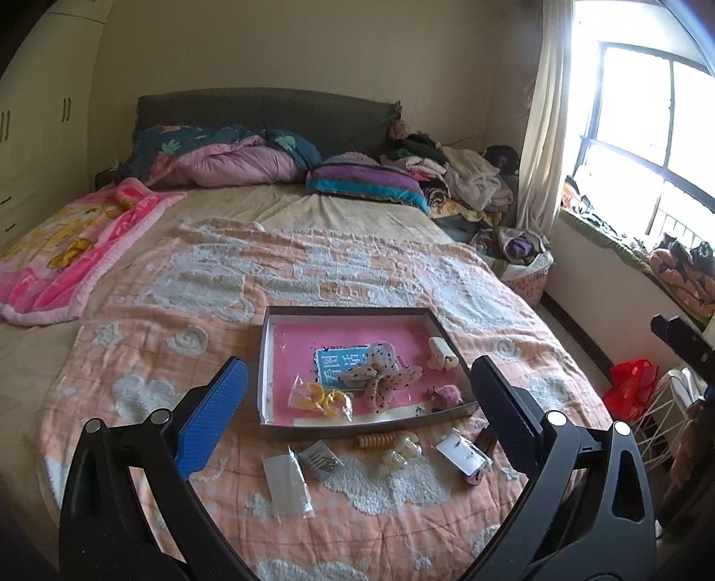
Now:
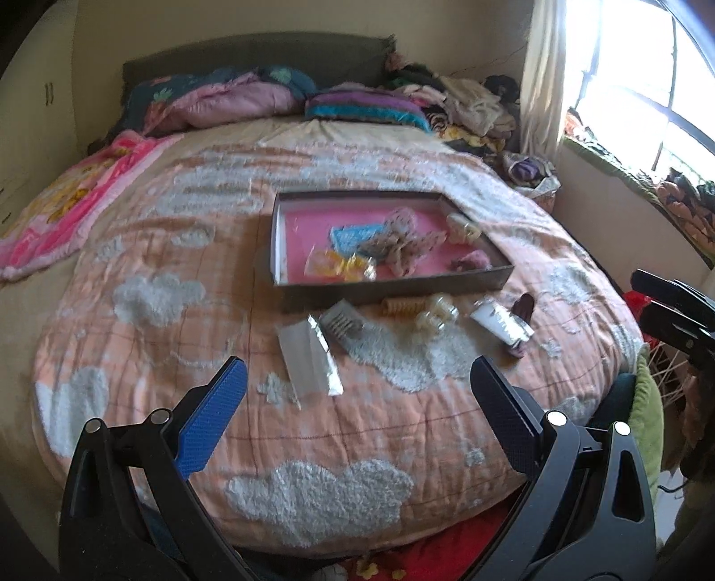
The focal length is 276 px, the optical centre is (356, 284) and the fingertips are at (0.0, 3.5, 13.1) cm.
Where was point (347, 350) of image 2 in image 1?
[321, 480]
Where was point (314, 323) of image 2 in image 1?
[294, 458]
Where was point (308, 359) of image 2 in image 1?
[288, 487]
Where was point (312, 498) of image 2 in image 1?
out of view
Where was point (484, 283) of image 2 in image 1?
[454, 413]
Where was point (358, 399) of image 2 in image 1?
[327, 519]
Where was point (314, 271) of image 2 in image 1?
[297, 404]
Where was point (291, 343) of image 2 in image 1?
[274, 471]
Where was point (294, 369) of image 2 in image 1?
[276, 493]
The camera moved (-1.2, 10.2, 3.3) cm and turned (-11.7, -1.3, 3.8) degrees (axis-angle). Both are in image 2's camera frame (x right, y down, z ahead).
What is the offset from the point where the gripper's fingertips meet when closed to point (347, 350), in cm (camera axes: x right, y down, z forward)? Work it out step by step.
In image 1: (321, 480)
Lens distortion: too large to triangulate
Depth by eye ≈ 25.1 cm
Right of the camera = (x - centre x) · depth / focal length = (347 - 356) · 25.1 / 276 = -0.8 cm
Down from the camera = (y - centre y) · depth / focal length = (350 - 284) · 25.1 / 276 = 6.0 cm
From the fingertips = (right, down, depth) - fingertips = (-0.8, 6.0, 25.1) - (0.0, 3.5, 13.1) = (-0.8, 2.5, 12.0) cm
Would the fingertips close on that exact spot? no
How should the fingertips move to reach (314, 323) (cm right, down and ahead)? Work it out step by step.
In image 1: (294, 458)
Lens distortion: too large to triangulate
Depth by eye ≈ 25.5 cm
Right of the camera ≈ -4.0 cm
Down from the camera ≈ 3.7 cm
From the fingertips = (right, down, depth) - fingertips = (-4.0, 3.7, 25.5) - (0.0, 3.5, 13.1) = (-4.0, 0.2, 12.4) cm
Would the fingertips close on that exact spot? no
